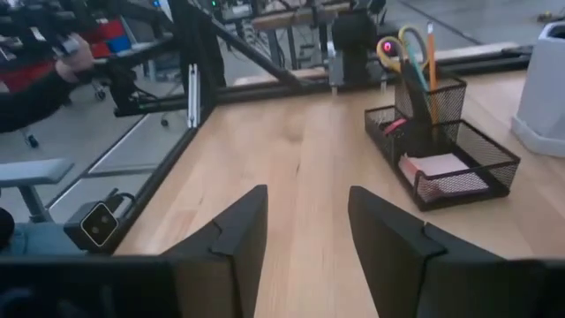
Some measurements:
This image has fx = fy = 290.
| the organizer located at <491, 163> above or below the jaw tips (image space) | Above |
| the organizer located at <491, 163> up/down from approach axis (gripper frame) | 6.7 cm down |
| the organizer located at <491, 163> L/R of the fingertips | Right |
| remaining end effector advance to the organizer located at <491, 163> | 21.1 cm |
